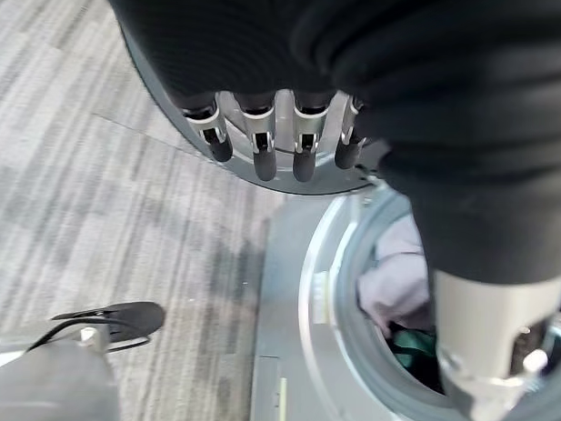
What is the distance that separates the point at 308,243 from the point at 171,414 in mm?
398

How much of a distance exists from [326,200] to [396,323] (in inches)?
9.99

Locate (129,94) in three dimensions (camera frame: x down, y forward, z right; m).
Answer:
(-0.260, 0.659, -0.339)

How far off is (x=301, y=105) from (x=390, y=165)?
0.192 ft

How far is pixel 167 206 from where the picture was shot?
0.62m

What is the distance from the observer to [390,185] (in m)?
0.07

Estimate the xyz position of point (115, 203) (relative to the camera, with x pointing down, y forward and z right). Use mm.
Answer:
(-13, 561, -323)

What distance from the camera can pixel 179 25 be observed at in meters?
0.07

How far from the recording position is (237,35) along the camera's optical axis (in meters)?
0.07

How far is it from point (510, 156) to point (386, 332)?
41.8cm

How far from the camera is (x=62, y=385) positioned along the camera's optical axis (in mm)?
198

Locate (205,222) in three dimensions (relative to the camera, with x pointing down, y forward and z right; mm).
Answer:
(28, 655, -172)

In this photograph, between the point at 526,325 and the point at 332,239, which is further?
the point at 332,239

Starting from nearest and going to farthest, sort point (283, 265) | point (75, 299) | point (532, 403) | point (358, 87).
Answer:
point (358, 87) < point (532, 403) < point (75, 299) < point (283, 265)

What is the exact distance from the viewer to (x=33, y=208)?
1.603 feet

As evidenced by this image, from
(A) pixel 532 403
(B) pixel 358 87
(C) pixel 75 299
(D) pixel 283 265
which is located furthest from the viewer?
(D) pixel 283 265

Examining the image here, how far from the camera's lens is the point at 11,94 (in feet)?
1.74

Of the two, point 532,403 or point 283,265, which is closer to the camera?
point 532,403

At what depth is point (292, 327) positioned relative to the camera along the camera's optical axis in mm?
505

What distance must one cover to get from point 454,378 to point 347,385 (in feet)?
1.19

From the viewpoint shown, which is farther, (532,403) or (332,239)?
(332,239)

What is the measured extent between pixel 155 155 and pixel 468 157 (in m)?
0.67

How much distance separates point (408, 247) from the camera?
0.46m
